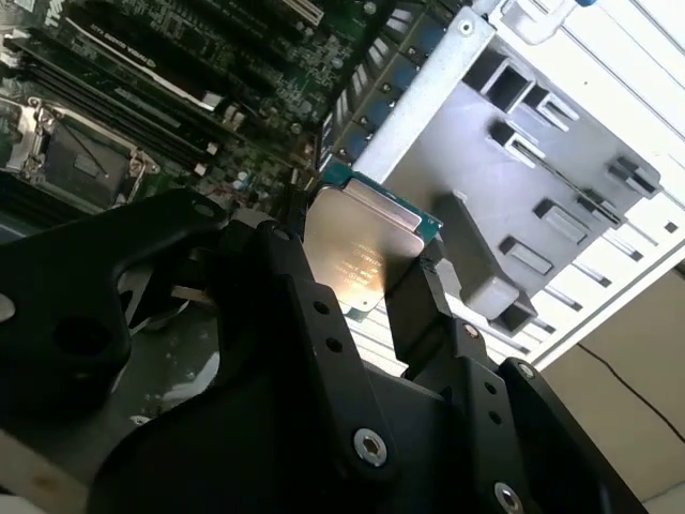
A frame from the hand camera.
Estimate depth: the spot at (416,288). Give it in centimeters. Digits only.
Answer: 14.1
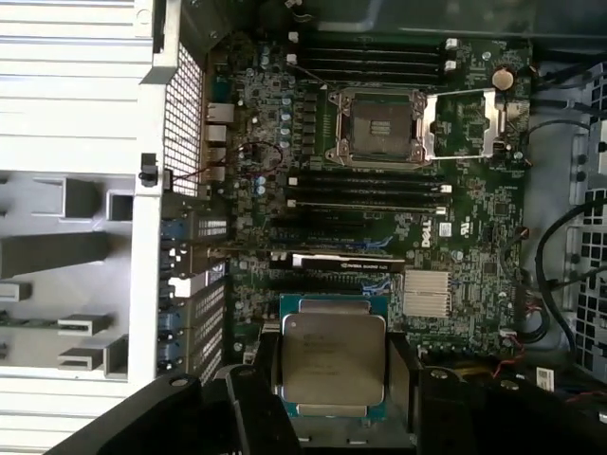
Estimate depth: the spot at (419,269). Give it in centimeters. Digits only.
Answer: 36.5
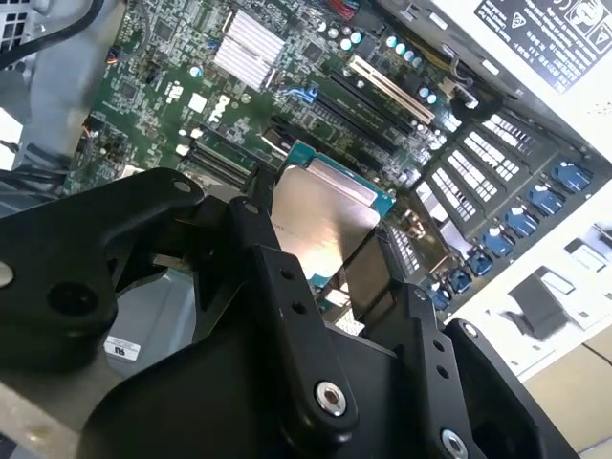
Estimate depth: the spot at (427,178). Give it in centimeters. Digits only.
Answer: 36.1
